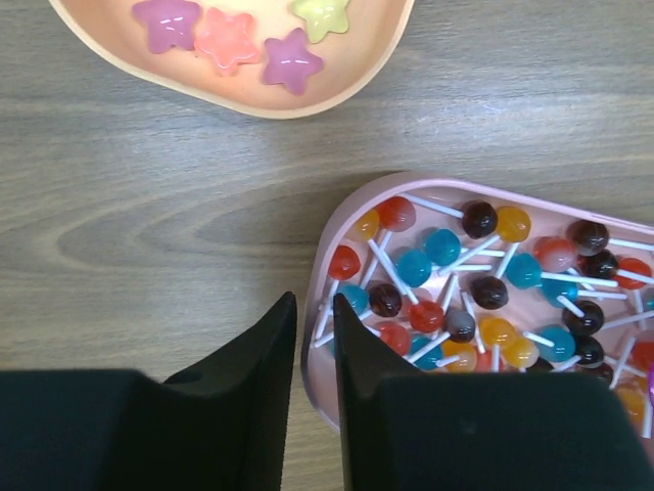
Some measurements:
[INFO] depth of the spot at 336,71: 14.8 cm
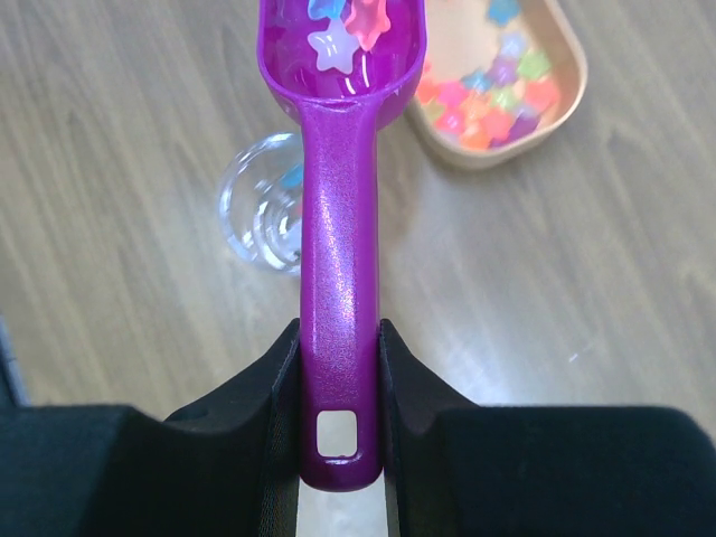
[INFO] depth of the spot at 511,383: 29.4 cm
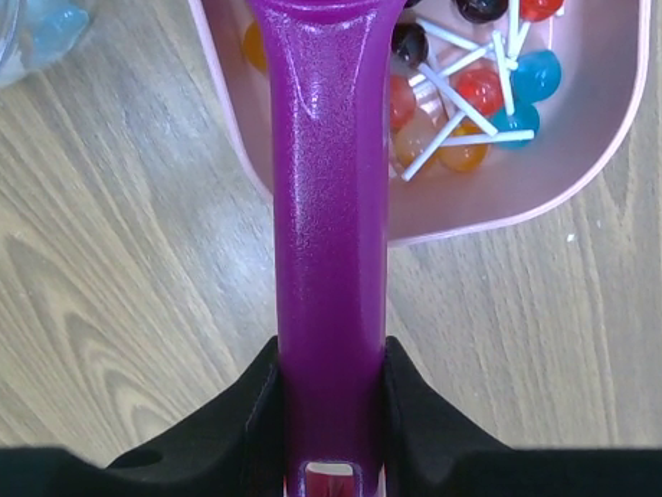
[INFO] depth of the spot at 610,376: 23.7 cm
